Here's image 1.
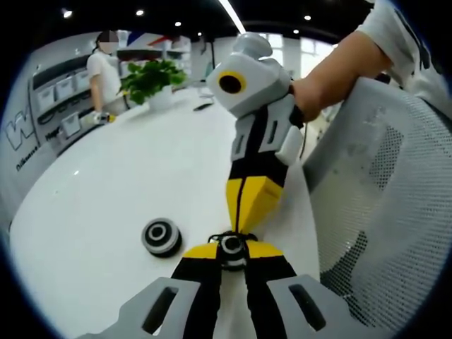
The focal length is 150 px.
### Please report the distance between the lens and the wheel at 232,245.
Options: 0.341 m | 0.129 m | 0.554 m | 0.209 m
0.129 m

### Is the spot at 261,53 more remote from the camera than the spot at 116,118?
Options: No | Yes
No

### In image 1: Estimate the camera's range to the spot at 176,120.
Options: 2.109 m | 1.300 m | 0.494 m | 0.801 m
0.494 m

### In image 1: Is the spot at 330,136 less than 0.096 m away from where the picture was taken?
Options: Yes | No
No

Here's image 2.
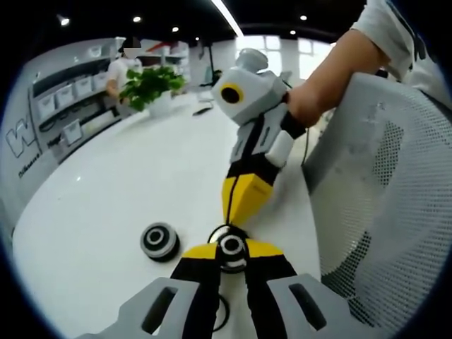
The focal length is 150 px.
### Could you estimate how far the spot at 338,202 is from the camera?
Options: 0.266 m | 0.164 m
0.164 m

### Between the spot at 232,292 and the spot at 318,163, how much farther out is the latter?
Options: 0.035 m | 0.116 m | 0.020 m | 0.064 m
0.116 m

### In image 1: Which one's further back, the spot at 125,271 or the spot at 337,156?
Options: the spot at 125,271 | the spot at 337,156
the spot at 337,156

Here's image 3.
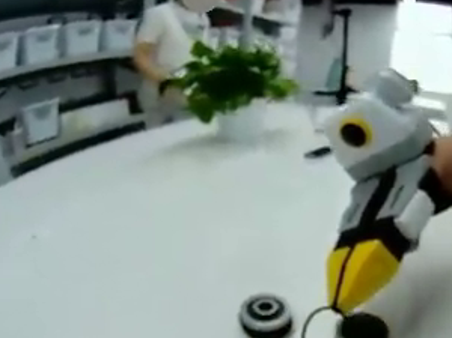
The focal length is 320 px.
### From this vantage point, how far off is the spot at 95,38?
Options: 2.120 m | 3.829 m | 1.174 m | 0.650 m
2.120 m

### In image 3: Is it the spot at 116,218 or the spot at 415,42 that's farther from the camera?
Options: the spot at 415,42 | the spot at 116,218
the spot at 415,42

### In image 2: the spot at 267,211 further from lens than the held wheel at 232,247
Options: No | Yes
Yes

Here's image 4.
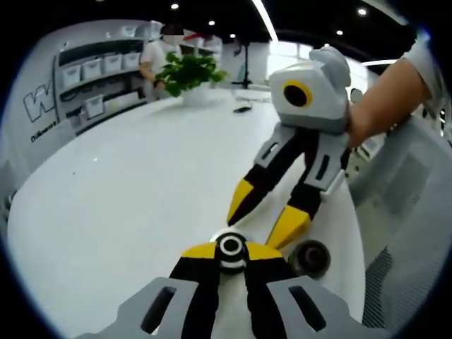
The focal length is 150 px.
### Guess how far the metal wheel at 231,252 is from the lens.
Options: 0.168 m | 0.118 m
0.118 m

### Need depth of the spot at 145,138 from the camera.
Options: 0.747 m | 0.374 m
0.374 m

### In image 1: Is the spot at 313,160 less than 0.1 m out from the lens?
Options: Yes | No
No

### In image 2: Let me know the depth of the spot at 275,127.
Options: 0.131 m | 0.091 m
0.131 m

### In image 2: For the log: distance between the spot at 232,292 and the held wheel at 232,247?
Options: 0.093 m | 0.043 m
0.043 m

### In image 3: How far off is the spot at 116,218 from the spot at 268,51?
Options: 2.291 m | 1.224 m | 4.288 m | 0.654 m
0.654 m

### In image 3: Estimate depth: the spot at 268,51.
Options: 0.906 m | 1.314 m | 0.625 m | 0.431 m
0.906 m

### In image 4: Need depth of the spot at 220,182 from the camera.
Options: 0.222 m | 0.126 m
0.222 m

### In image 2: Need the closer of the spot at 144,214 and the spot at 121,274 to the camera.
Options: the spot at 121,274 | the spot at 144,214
the spot at 121,274

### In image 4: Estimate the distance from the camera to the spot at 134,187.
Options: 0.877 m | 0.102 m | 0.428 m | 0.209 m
0.209 m

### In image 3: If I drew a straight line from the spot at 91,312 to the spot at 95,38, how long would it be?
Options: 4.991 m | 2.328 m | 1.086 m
2.328 m

